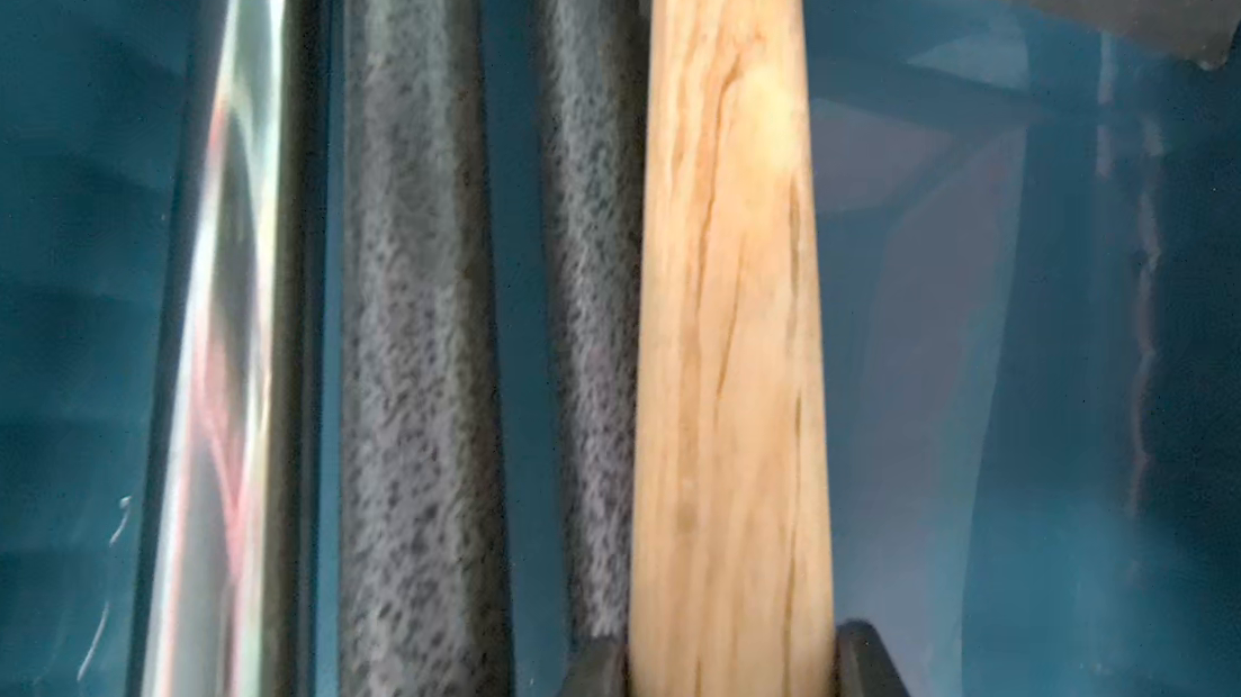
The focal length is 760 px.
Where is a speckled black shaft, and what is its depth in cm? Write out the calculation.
Pixel: (422, 614)
Endpoints: (342, 366), (496, 367)
Apparent size = sqrt((496 - 342)^2 + (367 - 366)^2) = 154 px
Actual size: about 2.1 cm
Depth = focal length * actual size / apparent size = 760 * 2.1 / 154 = 10.4 cm
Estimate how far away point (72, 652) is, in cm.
14.2
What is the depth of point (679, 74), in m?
0.11
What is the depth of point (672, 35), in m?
0.11
